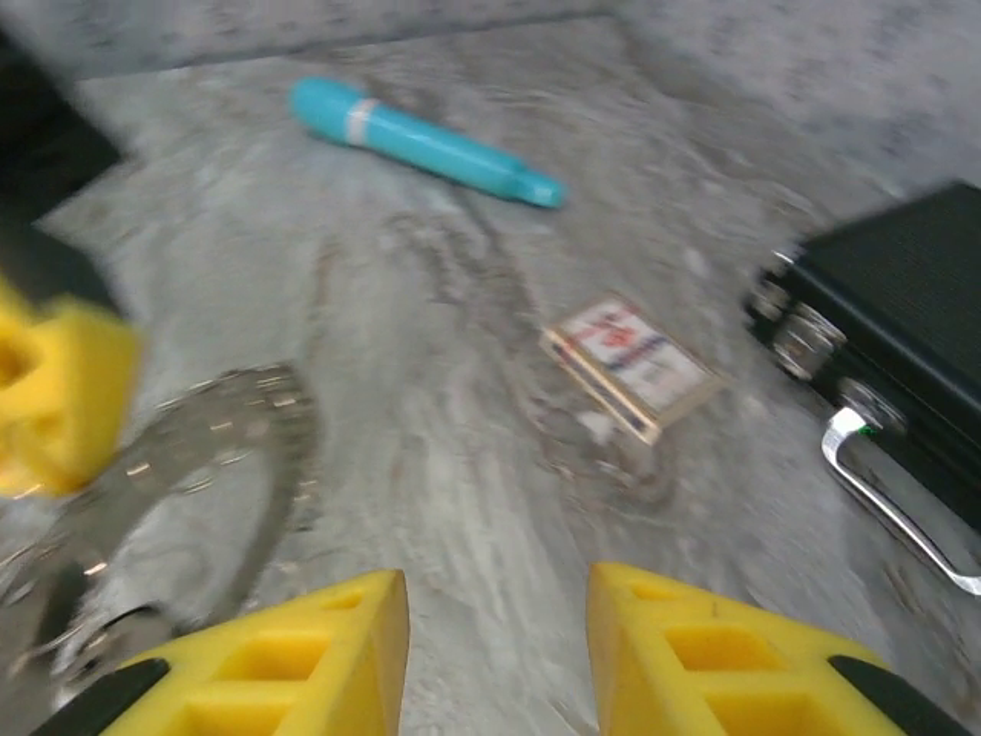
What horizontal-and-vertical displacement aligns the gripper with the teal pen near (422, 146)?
left 5.4 centimeters / up 3.1 centimeters

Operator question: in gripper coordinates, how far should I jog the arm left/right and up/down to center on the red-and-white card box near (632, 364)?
right 7.9 centimeters / down 7.1 centimeters

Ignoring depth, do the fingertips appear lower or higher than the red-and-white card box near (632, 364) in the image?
lower

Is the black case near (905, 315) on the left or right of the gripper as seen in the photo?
right

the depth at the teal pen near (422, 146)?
46.0 centimeters

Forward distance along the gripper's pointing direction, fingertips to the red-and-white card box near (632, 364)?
24.0 centimeters

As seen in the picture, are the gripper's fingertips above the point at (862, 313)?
no

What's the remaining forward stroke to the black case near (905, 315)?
22.9 centimeters

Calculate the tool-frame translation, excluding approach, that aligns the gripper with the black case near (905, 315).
right 22.1 centimeters / down 3.7 centimeters

